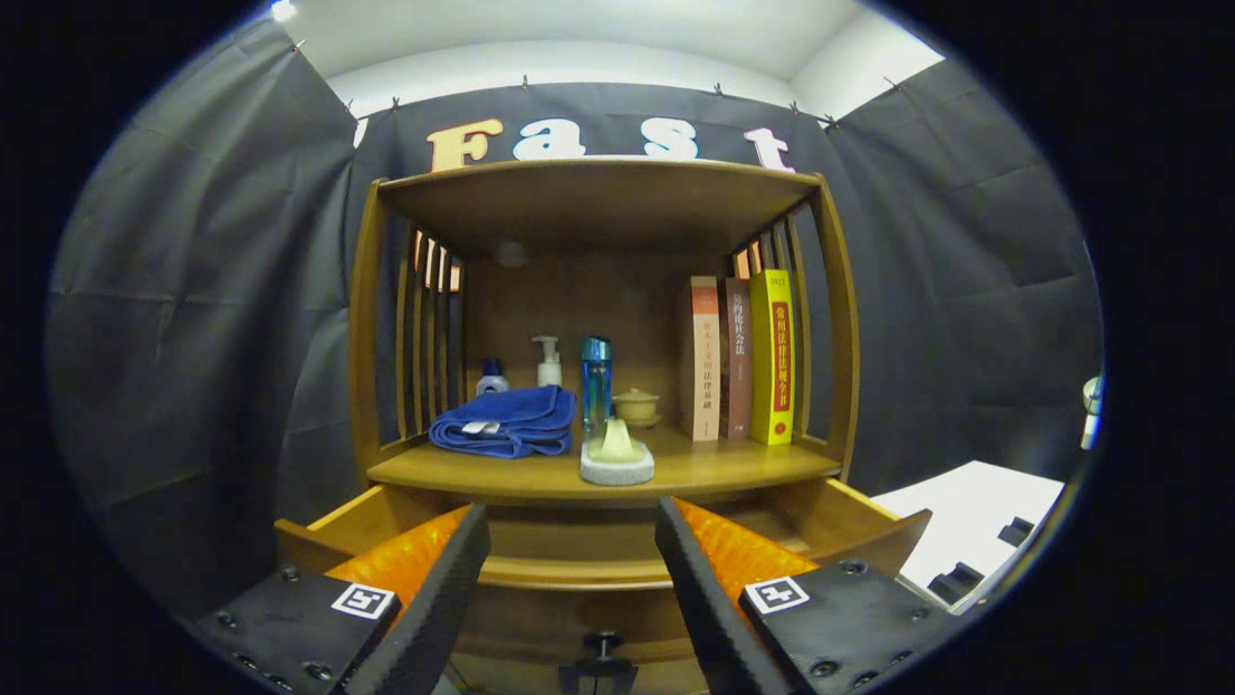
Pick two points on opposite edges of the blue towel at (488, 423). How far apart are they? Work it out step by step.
Physical size ≈ 19.7 cm
Edge pixels: (430, 426), (571, 420)
Apparent size = √((571 − 430)² + (426 − 420)²) = 141 px
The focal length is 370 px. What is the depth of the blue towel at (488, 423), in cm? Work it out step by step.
Distance from the camera = focal length × physical size ÷ apparent size = 370 × 19.7 ÷ 141 = 51.7 cm
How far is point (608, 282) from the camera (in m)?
0.712
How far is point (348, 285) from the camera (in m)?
1.017
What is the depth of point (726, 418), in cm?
52.5
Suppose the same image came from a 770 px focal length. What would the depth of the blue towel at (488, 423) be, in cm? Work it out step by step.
Distance from the camera = focal length × physical size ÷ apparent size = 770 × 19.7 ÷ 141 = 107.6 cm
